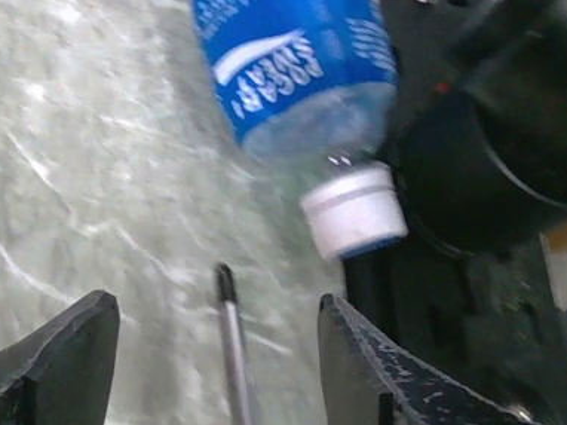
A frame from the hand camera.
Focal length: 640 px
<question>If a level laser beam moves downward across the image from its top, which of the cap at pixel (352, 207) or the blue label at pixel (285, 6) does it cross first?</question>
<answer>the blue label</answer>
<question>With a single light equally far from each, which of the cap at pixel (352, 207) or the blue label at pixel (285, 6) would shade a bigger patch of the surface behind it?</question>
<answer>the blue label</answer>
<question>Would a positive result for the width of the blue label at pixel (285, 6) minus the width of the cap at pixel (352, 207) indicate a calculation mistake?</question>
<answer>no</answer>
